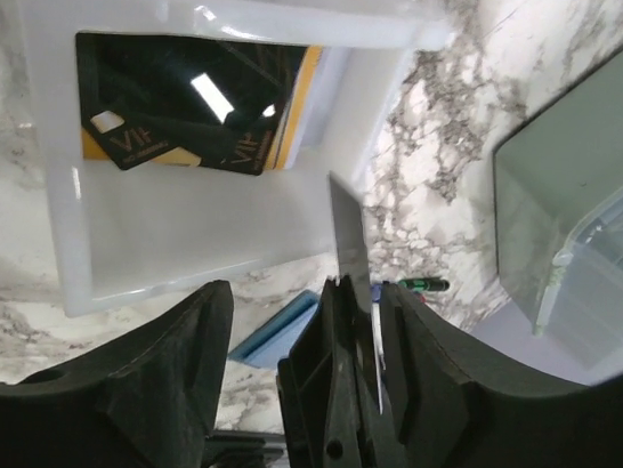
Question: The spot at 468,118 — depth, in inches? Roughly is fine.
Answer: 14 inches

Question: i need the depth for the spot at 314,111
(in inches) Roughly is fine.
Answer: 11 inches

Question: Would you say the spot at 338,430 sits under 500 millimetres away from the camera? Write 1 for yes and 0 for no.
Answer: 1

